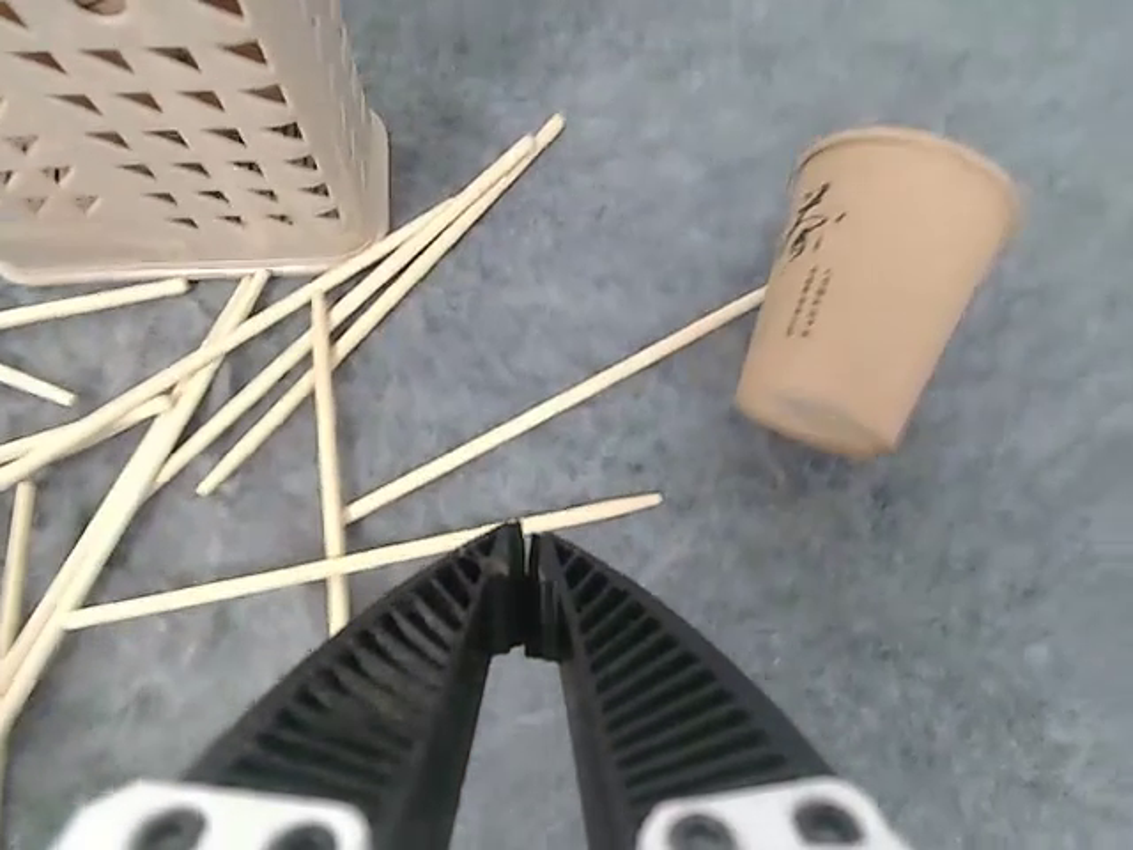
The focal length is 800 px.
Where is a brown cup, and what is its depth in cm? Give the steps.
Position in the image: (903, 216)
Endpoints: (786, 434), (935, 136)
Size in pixels = √((935 − 786)² + (434 − 136)²) = 333 px
Physical size ≈ 10.5 cm
Distance = focal length × physical size ÷ size in pixels = 800 × 10.5 ÷ 333 = 25.2 cm
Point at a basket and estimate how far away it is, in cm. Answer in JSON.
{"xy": [186, 137], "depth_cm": 22.3}
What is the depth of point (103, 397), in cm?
28.7
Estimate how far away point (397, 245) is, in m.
0.304
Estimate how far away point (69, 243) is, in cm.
27.3
